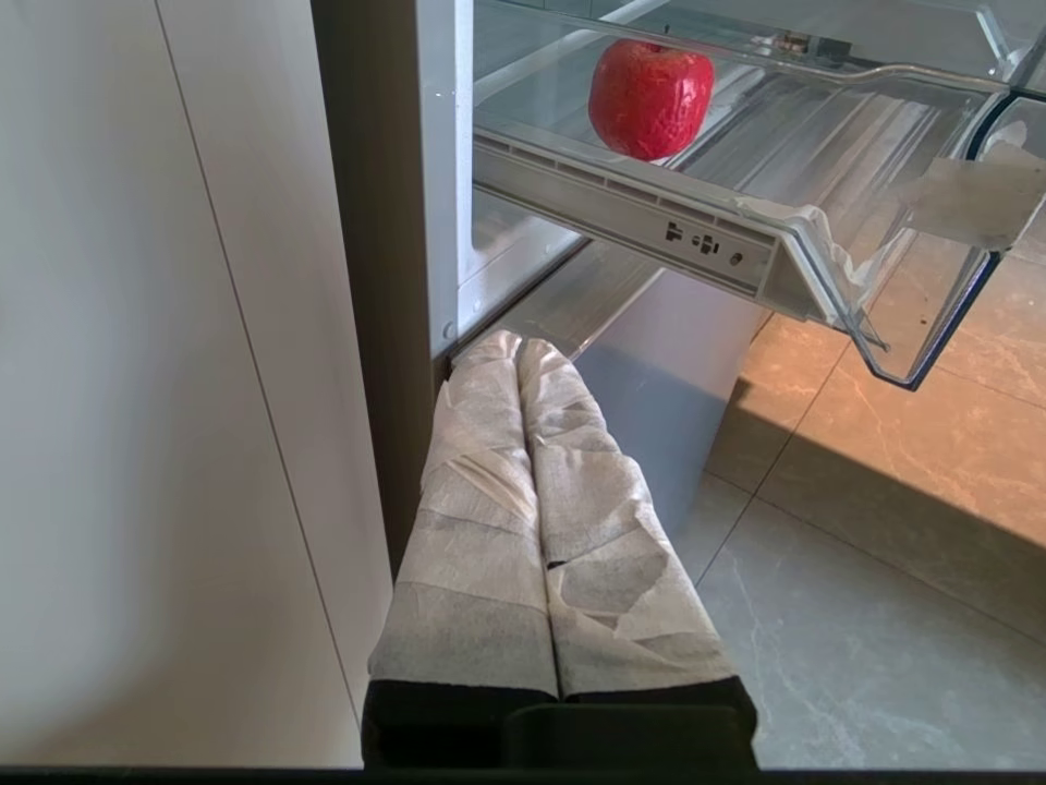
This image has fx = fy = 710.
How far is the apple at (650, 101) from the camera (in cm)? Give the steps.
True size ≈ 7.3 cm
Edges: (591, 88), (703, 114)
Size in the image = √((703 − 591)² + (114 − 88)²) = 115 px
Depth = focal length × true size ÷ size in the image = 710 × 7.3 ÷ 115 = 45.1 cm
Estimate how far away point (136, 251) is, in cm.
24.2
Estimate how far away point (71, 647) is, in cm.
30.3
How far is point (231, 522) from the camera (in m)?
0.351
